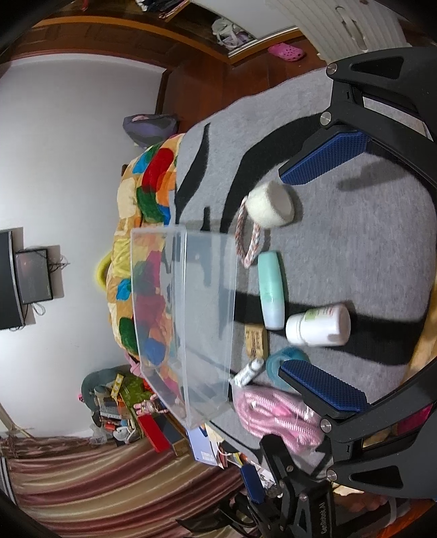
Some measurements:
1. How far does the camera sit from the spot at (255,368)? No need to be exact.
0.20 meters
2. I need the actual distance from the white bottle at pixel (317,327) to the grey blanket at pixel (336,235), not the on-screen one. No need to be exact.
0.07 meters
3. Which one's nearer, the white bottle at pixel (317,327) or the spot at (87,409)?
the white bottle at pixel (317,327)
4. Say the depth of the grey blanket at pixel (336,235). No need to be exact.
0.14 meters
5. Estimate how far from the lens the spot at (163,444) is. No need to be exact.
0.90 meters
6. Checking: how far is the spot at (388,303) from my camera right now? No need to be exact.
0.11 meters
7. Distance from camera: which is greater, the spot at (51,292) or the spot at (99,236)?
the spot at (99,236)
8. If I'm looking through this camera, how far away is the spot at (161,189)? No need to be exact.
0.58 meters
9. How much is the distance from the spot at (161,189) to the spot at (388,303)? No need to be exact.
0.63 meters
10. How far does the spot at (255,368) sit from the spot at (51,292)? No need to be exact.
1.66 meters
